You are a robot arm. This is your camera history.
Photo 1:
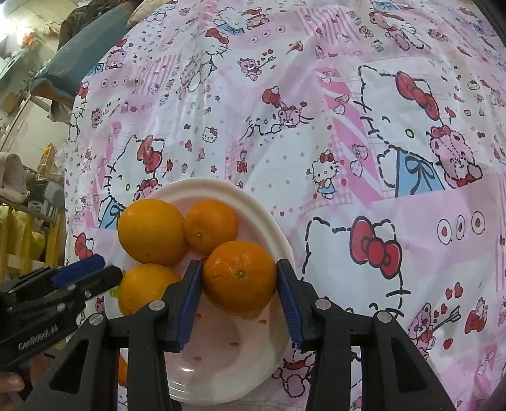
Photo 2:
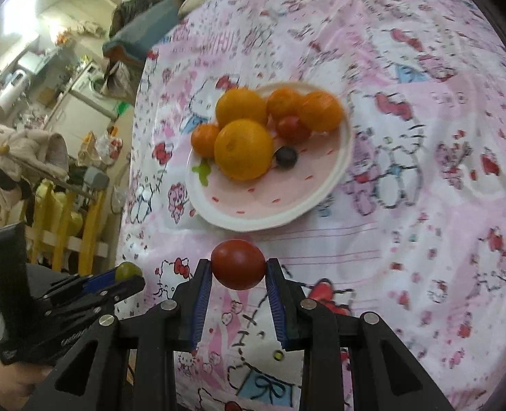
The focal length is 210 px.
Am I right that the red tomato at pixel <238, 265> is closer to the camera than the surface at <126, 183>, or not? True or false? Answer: True
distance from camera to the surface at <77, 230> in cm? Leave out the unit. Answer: 124.6
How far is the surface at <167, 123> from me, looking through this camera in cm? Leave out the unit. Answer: 32.5
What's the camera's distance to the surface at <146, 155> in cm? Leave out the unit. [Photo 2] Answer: 31.3
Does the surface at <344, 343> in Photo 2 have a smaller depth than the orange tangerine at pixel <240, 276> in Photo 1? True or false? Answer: True
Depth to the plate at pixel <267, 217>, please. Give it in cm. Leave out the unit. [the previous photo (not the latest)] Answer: 14.5
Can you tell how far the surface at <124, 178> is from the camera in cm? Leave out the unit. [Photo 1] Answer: 23.7
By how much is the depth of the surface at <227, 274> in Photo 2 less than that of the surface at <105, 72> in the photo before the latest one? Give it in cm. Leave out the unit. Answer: 17.3
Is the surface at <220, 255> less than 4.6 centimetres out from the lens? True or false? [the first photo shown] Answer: False
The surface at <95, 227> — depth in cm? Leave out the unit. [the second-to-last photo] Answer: 21.8
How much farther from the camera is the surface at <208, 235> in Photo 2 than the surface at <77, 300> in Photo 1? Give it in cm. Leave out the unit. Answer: 13.9
